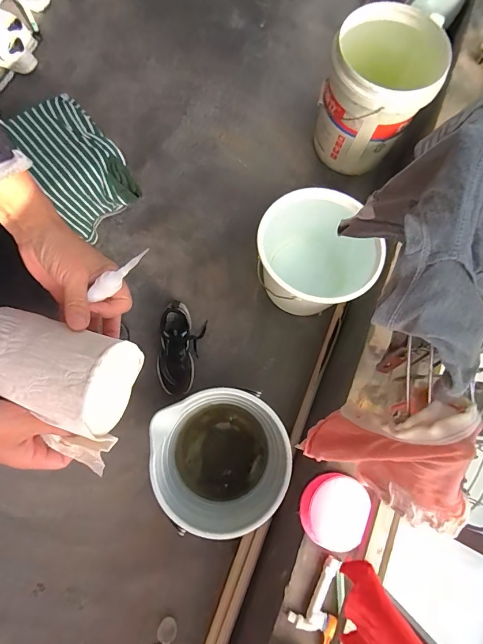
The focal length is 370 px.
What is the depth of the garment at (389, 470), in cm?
27.8
